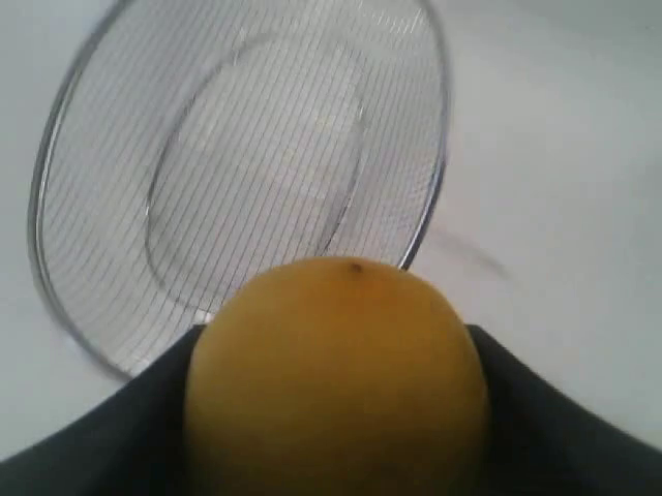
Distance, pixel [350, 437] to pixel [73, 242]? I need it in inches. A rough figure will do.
11 inches

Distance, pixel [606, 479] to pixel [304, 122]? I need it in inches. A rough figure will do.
13 inches

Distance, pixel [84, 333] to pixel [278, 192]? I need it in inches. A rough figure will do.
6 inches

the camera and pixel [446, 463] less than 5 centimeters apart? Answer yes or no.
no

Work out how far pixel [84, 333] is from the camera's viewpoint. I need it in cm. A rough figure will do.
31 centimeters

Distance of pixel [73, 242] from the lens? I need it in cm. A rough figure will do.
30 centimeters

